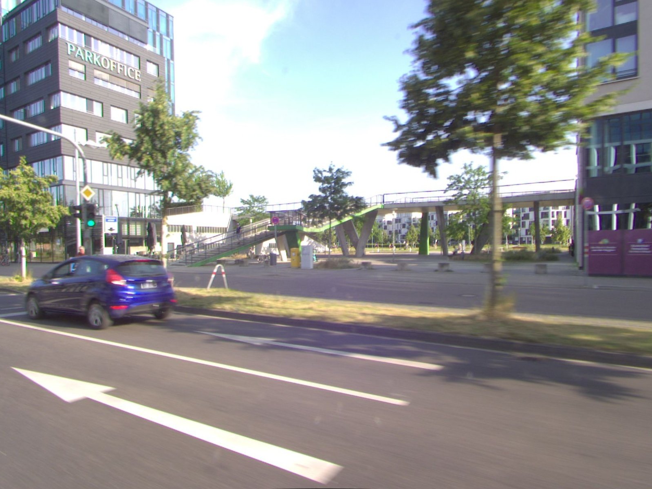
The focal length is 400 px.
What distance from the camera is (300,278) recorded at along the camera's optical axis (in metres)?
20.3

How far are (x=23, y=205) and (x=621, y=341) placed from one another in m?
21.3

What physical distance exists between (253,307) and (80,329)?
141 inches

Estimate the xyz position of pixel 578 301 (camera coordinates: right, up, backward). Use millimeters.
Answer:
(7610, -1663, -12137)

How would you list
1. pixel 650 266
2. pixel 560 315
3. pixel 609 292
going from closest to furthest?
1. pixel 560 315
2. pixel 609 292
3. pixel 650 266

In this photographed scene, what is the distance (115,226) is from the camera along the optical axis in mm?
17938

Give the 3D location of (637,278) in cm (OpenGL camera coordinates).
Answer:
(1322, -141, -1715)

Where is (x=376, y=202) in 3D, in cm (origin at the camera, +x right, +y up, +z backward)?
(603, 483, -4807)

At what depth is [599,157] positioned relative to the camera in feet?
58.8

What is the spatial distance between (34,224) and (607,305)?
2151 centimetres

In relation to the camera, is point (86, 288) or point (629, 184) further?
point (629, 184)

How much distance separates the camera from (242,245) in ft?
116

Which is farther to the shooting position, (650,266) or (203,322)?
(650,266)

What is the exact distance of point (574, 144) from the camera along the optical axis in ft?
25.7

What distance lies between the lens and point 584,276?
18936mm

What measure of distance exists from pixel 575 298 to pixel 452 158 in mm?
7009

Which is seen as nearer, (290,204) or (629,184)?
(629,184)

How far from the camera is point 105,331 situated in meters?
7.74

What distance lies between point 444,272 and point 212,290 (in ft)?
41.5

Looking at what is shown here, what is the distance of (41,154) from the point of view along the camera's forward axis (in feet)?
143

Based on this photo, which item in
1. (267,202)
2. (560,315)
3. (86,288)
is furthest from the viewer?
(267,202)

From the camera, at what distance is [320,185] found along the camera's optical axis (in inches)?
1176

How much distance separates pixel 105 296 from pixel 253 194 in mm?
45699
